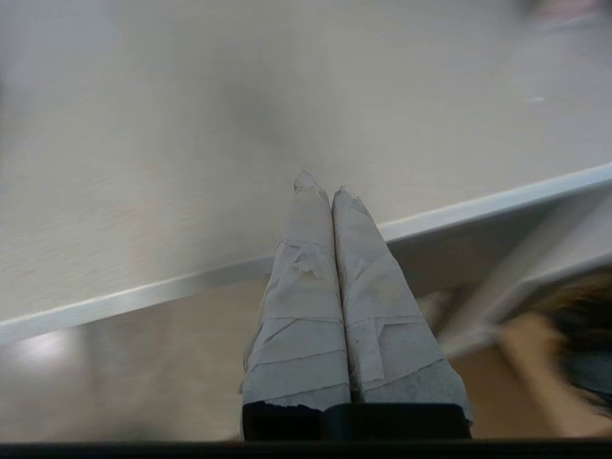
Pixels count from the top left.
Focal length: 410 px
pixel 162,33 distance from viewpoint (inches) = 23
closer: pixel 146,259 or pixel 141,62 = pixel 146,259
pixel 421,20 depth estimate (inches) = 26
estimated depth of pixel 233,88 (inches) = 21
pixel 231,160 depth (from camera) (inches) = 19
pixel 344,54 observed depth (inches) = 24
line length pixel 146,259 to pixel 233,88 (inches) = 10
